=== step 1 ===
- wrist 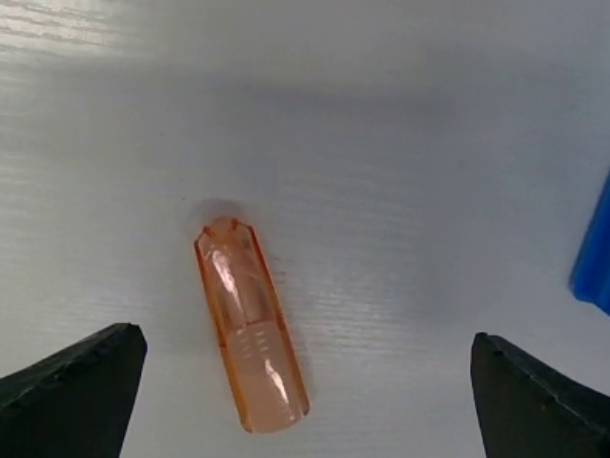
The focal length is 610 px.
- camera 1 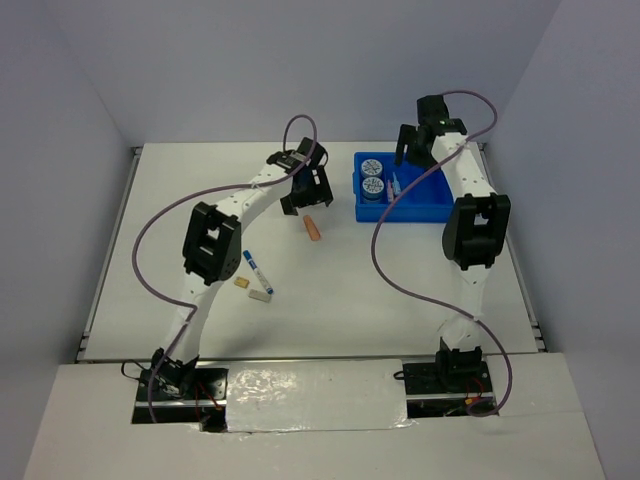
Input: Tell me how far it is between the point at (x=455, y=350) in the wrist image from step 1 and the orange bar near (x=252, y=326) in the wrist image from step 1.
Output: About 8.8 cm
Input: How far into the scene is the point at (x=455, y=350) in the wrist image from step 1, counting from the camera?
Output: About 24.4 cm
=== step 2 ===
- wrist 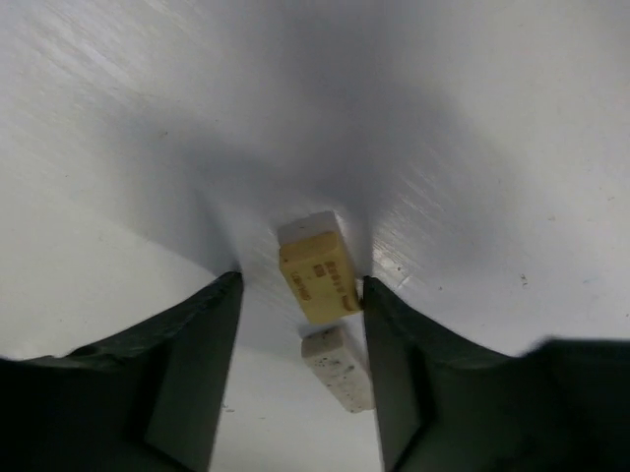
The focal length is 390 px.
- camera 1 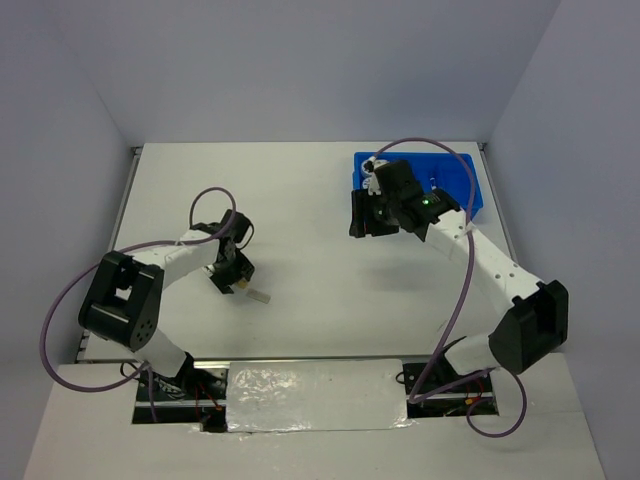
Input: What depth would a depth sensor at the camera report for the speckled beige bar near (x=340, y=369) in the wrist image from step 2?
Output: About 17.1 cm
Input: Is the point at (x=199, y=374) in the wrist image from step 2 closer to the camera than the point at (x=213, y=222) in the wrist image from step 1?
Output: Yes
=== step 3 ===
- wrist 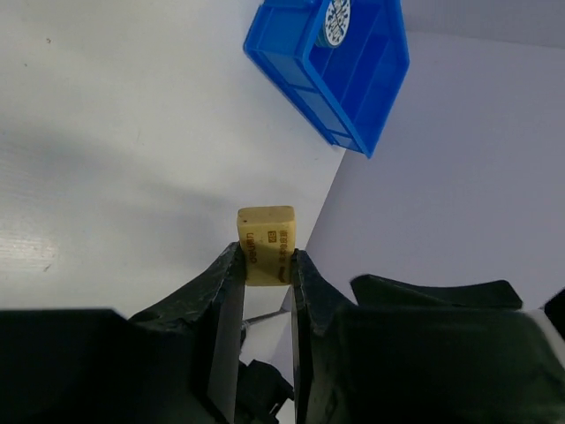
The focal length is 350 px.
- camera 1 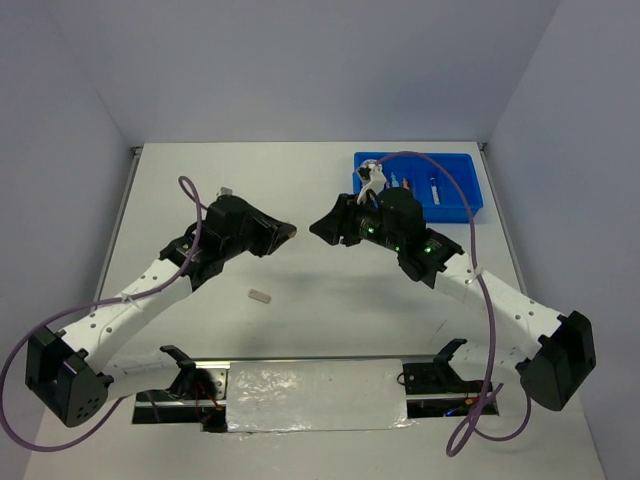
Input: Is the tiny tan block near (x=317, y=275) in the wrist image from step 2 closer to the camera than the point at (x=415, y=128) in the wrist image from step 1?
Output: Yes
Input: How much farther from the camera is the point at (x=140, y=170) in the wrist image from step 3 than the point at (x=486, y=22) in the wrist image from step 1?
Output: 13.6 cm
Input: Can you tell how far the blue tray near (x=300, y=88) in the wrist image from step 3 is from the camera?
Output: About 43.6 cm
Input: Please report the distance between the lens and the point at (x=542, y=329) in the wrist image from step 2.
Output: About 17.7 cm
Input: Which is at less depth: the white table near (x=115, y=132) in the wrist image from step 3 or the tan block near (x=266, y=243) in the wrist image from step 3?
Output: The tan block
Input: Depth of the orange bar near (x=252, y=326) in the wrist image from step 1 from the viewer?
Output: About 20.8 cm
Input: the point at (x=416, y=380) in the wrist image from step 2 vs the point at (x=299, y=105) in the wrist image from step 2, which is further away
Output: The point at (x=299, y=105) in the wrist image from step 2
